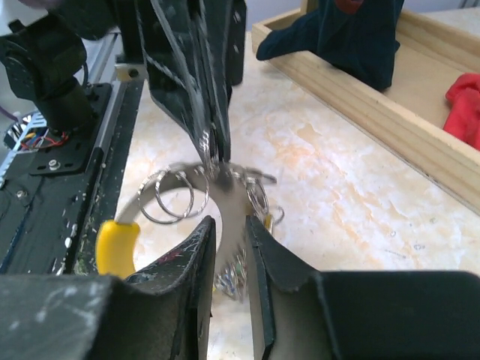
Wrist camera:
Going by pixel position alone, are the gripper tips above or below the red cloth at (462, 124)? Below
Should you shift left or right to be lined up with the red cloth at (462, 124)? Right
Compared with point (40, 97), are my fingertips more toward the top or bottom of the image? Bottom
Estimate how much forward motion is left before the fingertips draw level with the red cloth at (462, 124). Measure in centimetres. 19.4 centimetres
